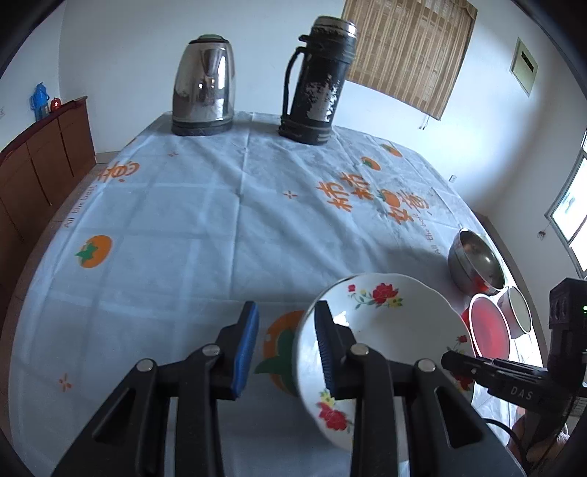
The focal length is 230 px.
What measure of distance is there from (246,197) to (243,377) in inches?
10.89

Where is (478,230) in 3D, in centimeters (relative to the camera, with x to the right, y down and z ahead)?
(53.6, -5.8, 45.3)

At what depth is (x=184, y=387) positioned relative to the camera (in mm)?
56

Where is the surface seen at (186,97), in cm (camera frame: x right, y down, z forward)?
(-22.3, -33.9, 37.5)

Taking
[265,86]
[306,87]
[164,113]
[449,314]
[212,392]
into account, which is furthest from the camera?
[265,86]

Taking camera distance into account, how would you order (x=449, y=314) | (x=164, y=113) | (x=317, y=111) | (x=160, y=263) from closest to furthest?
(x=449, y=314), (x=160, y=263), (x=317, y=111), (x=164, y=113)

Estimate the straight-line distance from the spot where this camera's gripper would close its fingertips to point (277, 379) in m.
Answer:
0.087

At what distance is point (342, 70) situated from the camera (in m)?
0.363

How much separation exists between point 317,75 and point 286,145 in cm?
18.2

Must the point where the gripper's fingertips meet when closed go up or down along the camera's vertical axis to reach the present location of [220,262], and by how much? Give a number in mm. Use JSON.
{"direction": "up", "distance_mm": 22}

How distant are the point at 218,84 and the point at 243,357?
20.82 inches

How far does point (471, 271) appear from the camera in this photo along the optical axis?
24.2 centimetres

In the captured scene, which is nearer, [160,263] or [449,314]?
[449,314]

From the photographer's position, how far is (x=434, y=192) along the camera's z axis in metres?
0.508

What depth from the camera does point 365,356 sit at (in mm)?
72

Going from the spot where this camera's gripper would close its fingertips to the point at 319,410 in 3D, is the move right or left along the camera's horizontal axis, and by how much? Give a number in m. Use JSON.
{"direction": "right", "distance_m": 0.022}

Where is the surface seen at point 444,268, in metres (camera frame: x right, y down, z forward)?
(0.268, 0.030, 0.312)

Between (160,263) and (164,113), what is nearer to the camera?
(160,263)

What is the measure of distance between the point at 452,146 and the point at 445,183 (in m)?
1.869

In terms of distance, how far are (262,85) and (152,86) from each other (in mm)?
923

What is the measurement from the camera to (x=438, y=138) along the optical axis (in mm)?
1655

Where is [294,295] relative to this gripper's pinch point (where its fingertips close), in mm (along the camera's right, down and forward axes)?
(8, 12, 100)

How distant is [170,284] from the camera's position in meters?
0.207

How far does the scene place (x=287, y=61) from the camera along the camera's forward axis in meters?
1.214

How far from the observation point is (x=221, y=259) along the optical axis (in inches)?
9.48

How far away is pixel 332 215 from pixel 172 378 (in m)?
0.300
